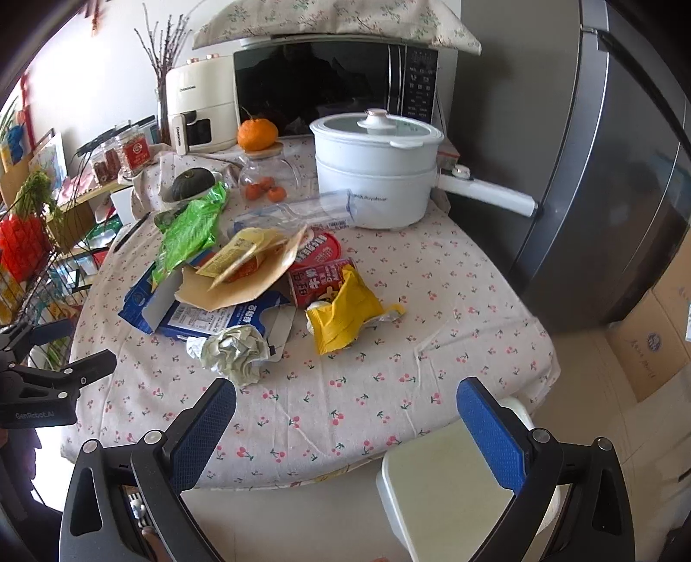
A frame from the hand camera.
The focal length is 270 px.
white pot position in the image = (373, 173)
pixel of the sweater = Sweater not visible
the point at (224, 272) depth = 30 centimetres
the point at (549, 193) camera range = 36 centimetres
